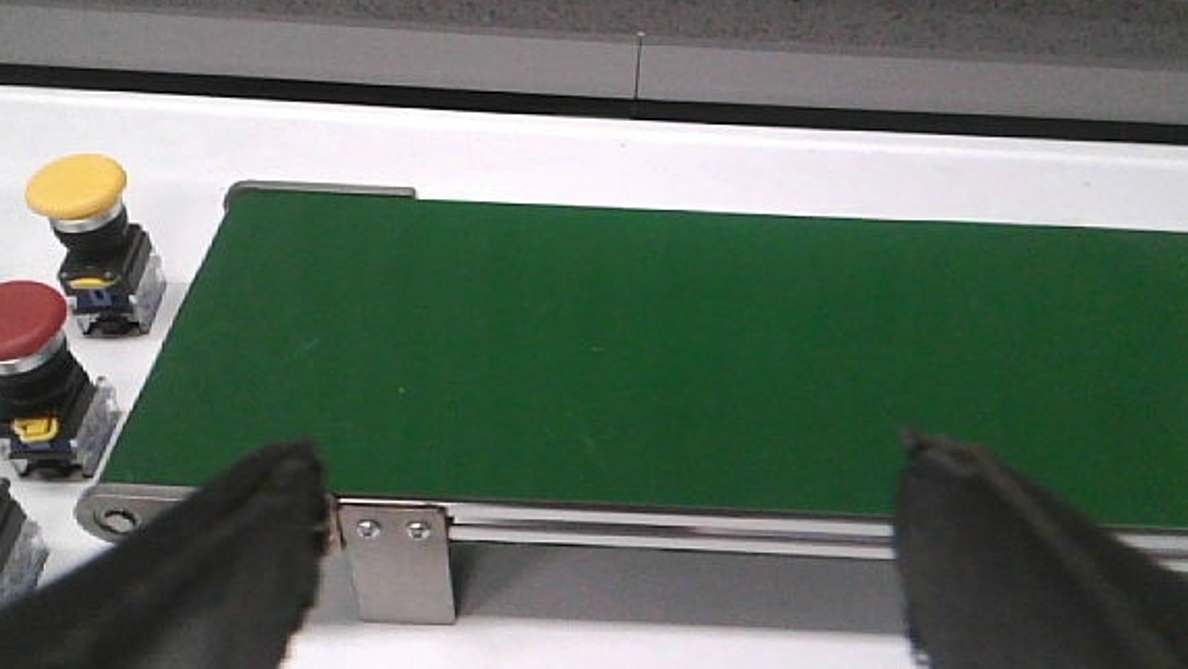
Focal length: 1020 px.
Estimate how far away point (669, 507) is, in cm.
32.1
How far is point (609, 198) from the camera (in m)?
0.55
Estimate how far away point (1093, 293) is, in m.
0.40
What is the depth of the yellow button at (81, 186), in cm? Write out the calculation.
True size ≈ 3.7 cm
Edge pixels: (28, 186), (123, 186)
Apparent size = 123 − 28 = 95 px
Distance = focal length × true size ÷ apparent size = 1020 × 3.7 ÷ 95 = 39.7 cm
